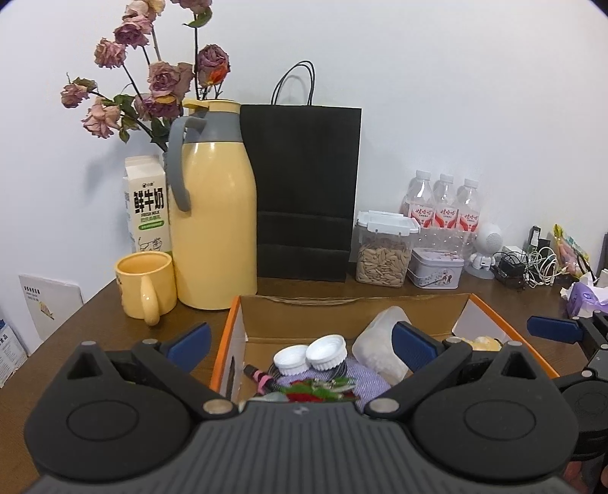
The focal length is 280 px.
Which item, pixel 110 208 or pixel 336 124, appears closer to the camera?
pixel 336 124

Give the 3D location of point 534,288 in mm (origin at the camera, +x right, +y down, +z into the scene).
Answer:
(594, 88, 541)

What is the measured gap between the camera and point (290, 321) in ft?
1.139

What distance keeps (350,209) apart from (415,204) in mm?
174

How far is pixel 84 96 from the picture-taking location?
1.243 feet

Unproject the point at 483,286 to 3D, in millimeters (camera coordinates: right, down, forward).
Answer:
(418, 75, 555)

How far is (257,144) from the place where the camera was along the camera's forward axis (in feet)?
1.594

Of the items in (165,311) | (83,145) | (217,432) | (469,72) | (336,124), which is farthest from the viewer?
(83,145)

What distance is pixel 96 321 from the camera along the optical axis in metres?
0.346

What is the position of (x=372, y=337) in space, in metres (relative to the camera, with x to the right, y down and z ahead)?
(0.073, 0.087, 0.282)

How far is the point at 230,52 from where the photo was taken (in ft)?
1.652

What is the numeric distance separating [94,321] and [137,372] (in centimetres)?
38.2

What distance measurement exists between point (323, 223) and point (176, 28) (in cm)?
60.0

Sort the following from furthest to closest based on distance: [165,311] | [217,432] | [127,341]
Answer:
1. [165,311]
2. [127,341]
3. [217,432]

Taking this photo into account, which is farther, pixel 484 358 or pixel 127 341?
pixel 127 341

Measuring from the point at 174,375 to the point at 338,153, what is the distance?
46.5cm

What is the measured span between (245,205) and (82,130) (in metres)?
0.613

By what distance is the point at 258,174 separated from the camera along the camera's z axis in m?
0.503

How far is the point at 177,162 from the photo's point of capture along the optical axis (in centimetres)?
31.3

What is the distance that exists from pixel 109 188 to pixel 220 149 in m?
0.470

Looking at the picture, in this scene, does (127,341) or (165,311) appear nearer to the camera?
(127,341)

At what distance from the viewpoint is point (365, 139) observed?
571 millimetres

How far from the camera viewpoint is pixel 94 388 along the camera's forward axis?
54mm
